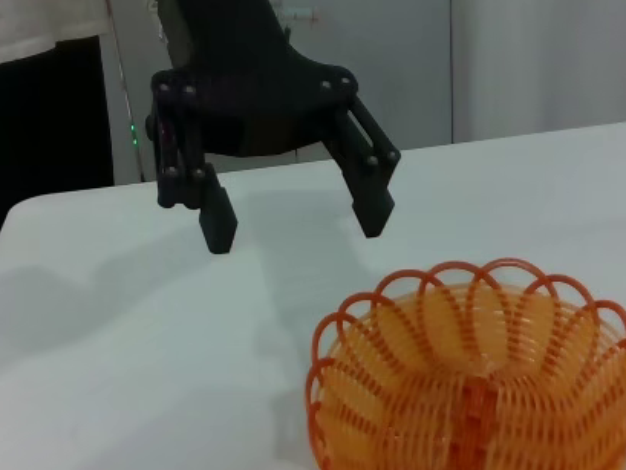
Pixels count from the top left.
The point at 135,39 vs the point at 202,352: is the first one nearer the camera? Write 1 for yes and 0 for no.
0

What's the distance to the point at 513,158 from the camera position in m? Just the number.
0.672

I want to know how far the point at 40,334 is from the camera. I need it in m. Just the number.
0.482

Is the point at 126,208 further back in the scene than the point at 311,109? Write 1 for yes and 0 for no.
1

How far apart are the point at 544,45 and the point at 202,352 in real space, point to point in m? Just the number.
0.817

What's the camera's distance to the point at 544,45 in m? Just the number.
1.146

